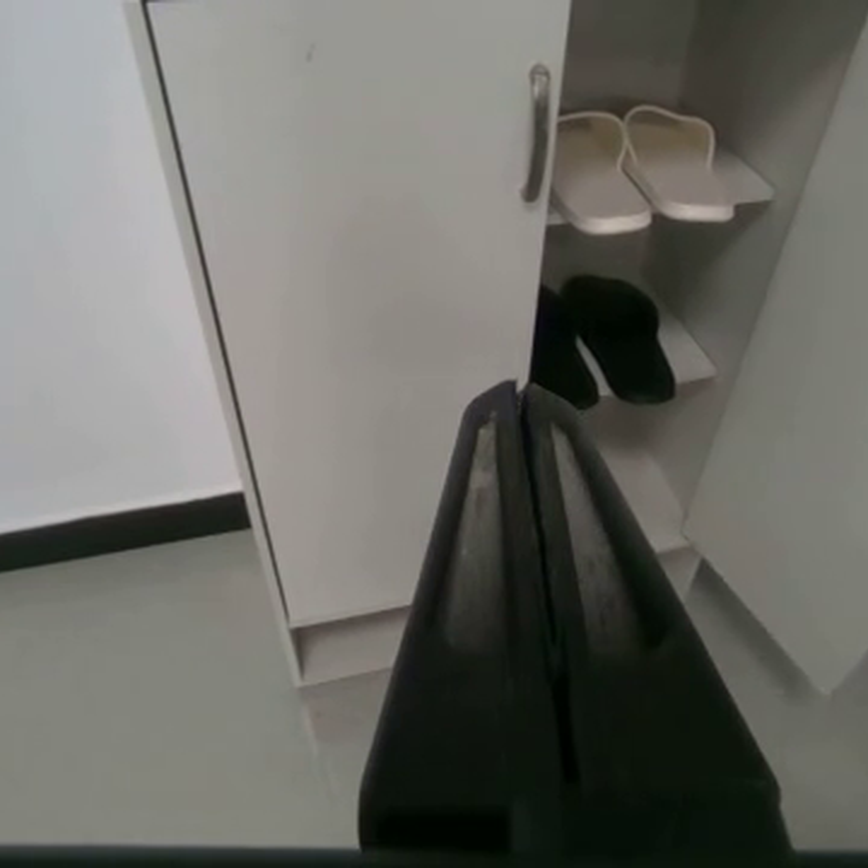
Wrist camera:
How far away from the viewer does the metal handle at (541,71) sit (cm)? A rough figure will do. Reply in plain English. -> The estimated depth of the metal handle at (541,71) from the camera is 54cm.
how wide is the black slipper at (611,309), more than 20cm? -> No
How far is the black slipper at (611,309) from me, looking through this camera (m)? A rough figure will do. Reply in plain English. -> In camera coordinates, the black slipper at (611,309) has a depth of 0.98m.
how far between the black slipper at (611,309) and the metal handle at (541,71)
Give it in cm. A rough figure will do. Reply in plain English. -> As the crow flies, the black slipper at (611,309) to the metal handle at (541,71) is 47cm.
